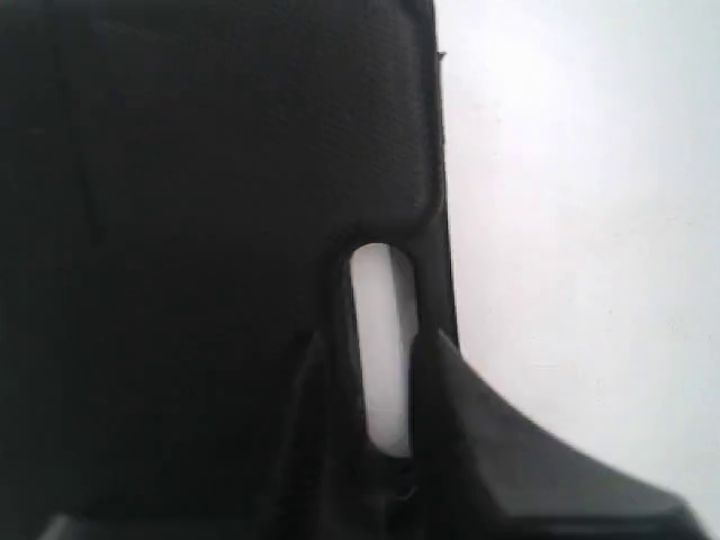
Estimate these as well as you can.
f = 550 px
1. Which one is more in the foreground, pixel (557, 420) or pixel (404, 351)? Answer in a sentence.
That's pixel (404, 351).
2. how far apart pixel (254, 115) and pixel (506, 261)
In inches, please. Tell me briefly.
About 4.6 inches apart.
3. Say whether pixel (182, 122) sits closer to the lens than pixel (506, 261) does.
Yes.
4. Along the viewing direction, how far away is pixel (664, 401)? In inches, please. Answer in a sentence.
I'd estimate 9.2 inches.
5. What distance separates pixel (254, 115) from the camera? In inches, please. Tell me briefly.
About 6.6 inches from the camera.
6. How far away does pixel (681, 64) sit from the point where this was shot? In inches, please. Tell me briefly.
Depth: 8.1 inches.
